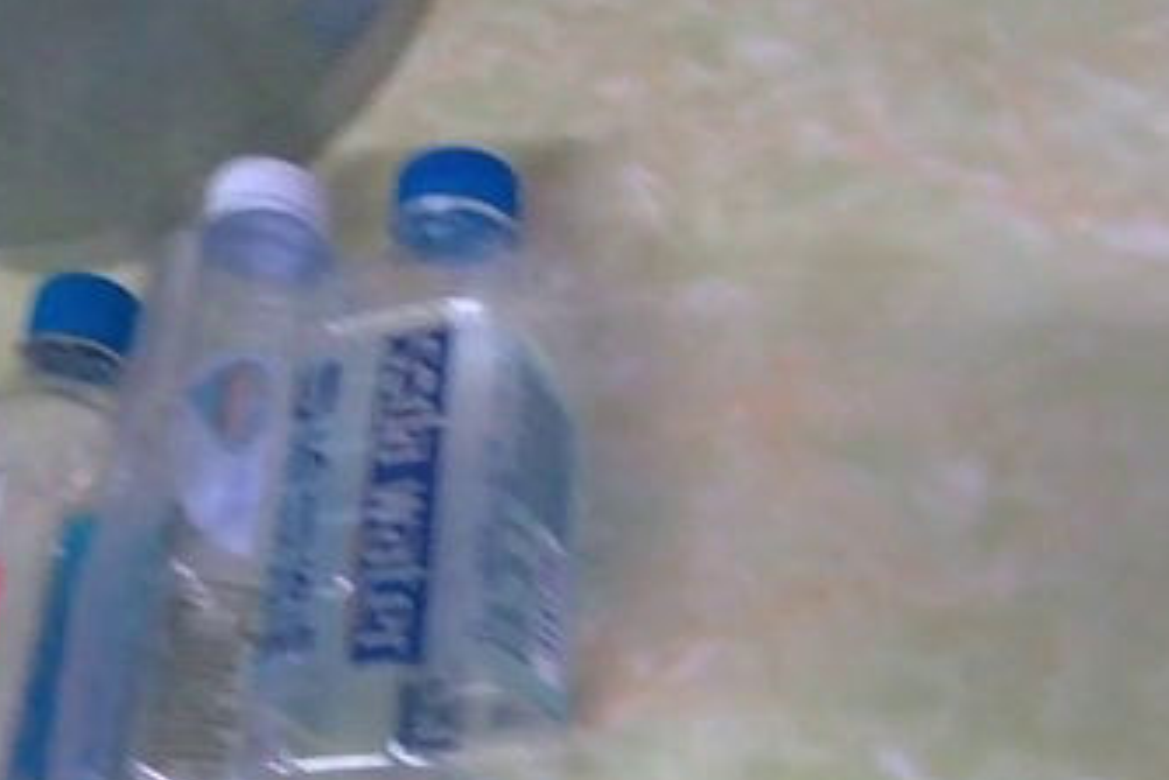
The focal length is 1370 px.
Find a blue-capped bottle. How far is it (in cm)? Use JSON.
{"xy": [414, 676], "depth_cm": 25.5}
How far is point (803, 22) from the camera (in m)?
0.367
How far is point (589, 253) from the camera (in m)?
0.359
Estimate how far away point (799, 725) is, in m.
0.279
